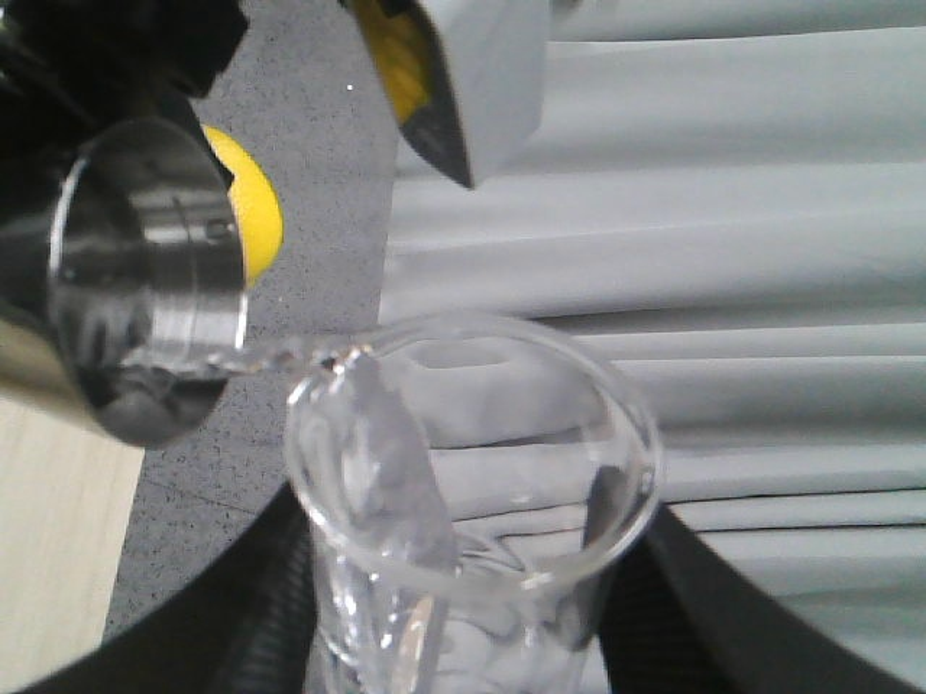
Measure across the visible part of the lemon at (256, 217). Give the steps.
Actual size ≈ 6.4 cm
Opposite edges: (234, 139), (270, 265)
Size in the image = sqrt((270 - 234)^2 + (265 - 139)^2) = 131 px
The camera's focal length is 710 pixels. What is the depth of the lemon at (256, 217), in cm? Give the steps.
Depth = focal length * actual size / size in the image = 710 * 6.4 / 131 = 34.7 cm
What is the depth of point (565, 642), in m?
0.10
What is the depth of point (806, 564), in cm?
55.7
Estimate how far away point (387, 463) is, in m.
0.11
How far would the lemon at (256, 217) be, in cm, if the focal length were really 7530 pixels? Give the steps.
Depth = focal length * actual size / size in the image = 7530 * 6.4 / 131 = 367.9 cm
